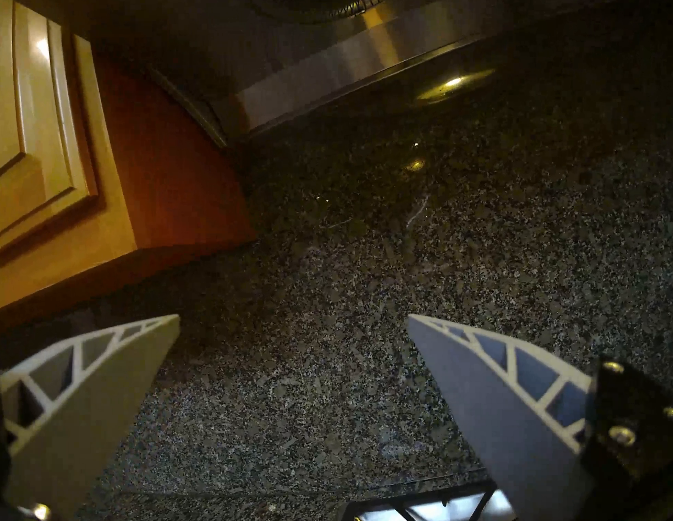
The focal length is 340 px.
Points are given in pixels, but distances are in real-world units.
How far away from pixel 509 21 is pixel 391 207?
0.306 meters

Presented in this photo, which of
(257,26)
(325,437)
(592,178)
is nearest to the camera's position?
(257,26)

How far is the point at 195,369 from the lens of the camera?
59.1 cm

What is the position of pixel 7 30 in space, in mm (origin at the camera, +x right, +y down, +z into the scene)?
(-376, -263, 254)

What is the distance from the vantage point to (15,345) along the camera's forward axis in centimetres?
69.7

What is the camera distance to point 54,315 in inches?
25.69

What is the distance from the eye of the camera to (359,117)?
19.19 inches

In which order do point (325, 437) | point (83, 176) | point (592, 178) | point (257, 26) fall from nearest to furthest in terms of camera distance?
point (83, 176)
point (257, 26)
point (592, 178)
point (325, 437)

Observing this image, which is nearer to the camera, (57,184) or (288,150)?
(57,184)

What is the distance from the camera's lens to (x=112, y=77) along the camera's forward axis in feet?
0.938

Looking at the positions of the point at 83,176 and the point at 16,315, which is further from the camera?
the point at 16,315

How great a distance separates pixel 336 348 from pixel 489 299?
0.782 feet

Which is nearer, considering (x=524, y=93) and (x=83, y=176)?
(x=83, y=176)

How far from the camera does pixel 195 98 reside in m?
0.414

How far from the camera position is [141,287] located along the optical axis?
1.957ft

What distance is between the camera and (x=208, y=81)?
0.388 m

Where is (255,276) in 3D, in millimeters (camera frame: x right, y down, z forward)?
(-132, 28, 551)

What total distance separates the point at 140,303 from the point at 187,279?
123 millimetres

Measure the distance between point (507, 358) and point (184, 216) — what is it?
356 mm

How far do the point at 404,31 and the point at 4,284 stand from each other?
0.587 metres

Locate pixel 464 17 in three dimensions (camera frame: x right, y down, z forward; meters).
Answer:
(0.173, -0.310, 0.390)

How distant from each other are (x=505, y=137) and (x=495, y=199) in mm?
89

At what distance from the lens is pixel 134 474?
65.3 cm
